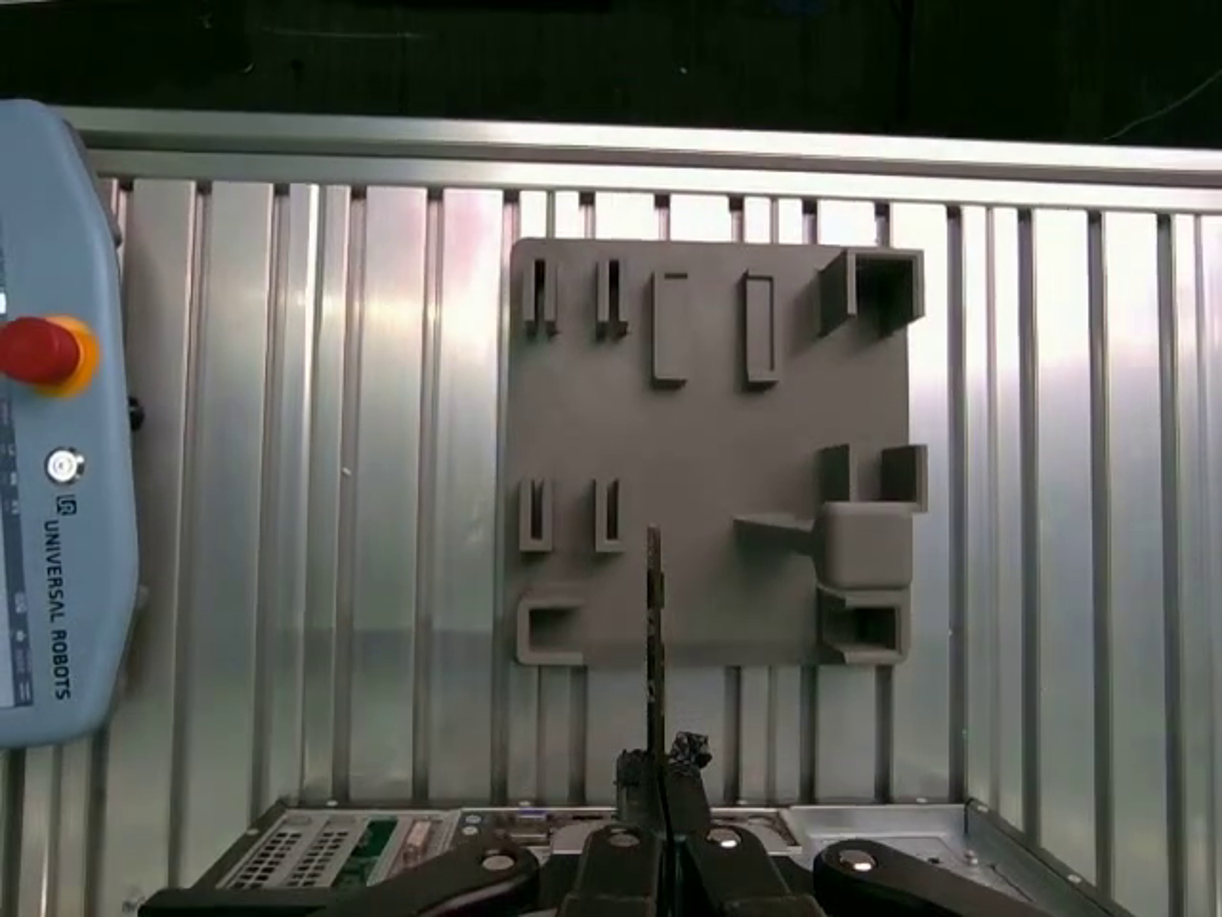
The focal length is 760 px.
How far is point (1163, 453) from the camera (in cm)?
40.4
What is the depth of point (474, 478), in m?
0.386
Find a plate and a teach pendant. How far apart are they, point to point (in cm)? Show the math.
Plate: pixel (707, 383), depth: about 38.7 cm
Teach pendant: pixel (58, 423), depth: about 33.6 cm
Difference in the image plane: about 29.8 cm
Depth difference = 38.7 - 33.6 = 5.1 cm
Straight-line distance = sqrt(difference in the image plane^2 + depth difference^2) = sqrt(29.8^2 + 5.1^2) = 30.2 cm
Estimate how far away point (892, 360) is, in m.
0.393
